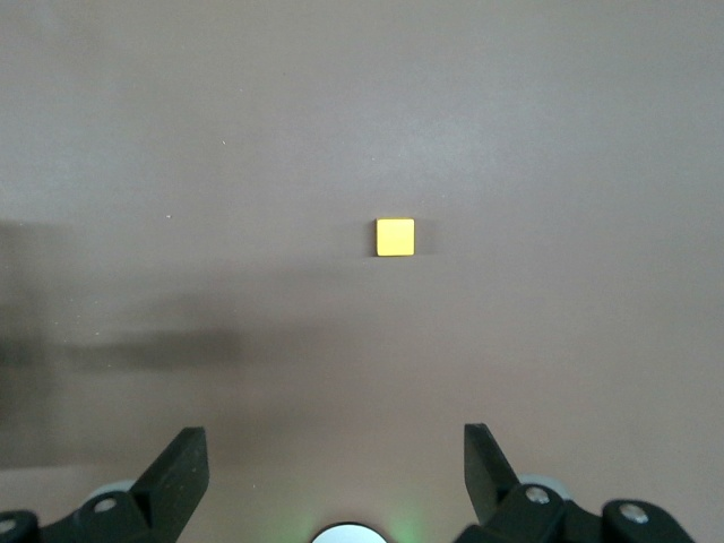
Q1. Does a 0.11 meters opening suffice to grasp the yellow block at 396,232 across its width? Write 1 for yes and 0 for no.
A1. 1

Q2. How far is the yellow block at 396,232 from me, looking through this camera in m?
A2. 0.633 meters

